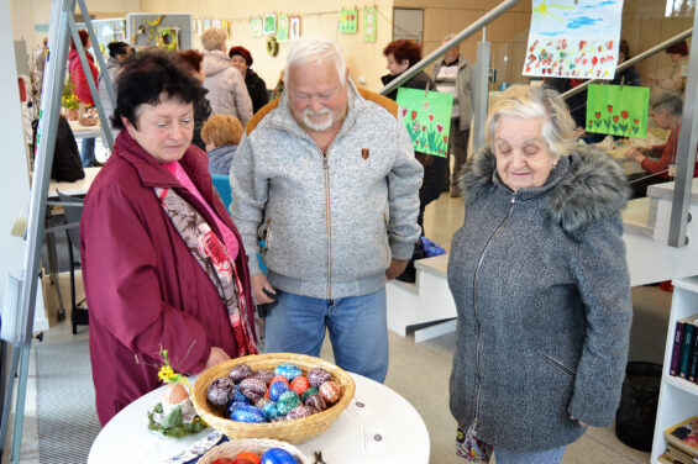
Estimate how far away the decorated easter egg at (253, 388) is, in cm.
133.8
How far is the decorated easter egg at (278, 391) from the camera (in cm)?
132.3
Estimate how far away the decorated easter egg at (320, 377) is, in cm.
139.1
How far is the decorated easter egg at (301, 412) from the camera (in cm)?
125.5
